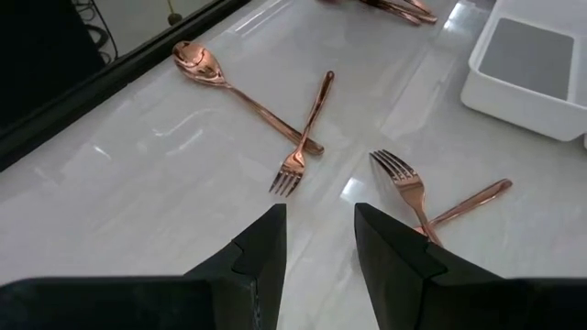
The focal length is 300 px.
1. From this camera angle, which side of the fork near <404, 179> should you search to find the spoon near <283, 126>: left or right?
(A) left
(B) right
A
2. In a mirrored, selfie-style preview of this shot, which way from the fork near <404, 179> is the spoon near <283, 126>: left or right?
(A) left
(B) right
B
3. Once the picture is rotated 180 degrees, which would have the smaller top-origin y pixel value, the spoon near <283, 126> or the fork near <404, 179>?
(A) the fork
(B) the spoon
A
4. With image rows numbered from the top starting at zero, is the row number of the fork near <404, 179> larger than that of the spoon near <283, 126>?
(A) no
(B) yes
B
